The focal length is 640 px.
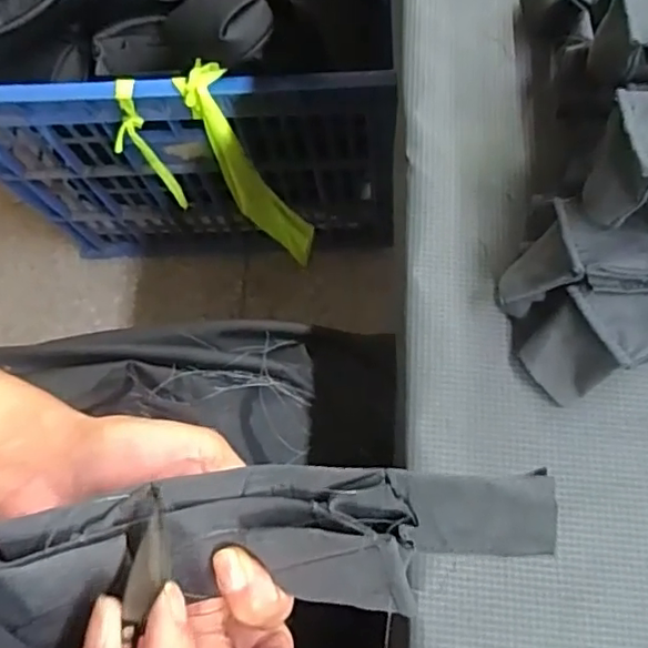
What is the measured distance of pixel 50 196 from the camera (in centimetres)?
109.3

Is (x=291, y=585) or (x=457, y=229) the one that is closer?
(x=291, y=585)

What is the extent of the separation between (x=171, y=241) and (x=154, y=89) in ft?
1.759

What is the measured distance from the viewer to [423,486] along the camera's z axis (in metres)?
0.209

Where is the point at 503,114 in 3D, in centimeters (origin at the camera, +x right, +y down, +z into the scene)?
(11.3, -13.1, 38.8)

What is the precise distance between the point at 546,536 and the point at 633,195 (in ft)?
0.500

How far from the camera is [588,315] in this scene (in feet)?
0.973

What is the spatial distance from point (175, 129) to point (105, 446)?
0.725 metres

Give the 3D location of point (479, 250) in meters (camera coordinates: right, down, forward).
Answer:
(0.089, -0.042, 0.358)

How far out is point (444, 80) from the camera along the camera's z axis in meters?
0.395

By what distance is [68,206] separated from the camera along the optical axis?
1.124m

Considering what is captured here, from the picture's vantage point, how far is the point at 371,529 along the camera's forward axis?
0.682 ft

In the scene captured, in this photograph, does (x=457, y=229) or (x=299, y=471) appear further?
(x=457, y=229)

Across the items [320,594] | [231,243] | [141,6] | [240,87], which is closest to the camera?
[320,594]

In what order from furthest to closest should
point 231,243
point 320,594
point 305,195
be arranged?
point 231,243 → point 305,195 → point 320,594

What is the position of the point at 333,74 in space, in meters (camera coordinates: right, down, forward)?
(0.011, -0.300, 0.755)

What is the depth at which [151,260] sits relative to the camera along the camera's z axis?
1.307 m

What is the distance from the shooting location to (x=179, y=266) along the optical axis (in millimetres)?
1300

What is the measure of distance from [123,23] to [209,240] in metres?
0.488

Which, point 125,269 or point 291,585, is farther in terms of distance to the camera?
point 125,269

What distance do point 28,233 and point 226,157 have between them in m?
0.701

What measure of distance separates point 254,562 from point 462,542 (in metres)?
0.073

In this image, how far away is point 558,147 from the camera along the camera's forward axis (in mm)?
356
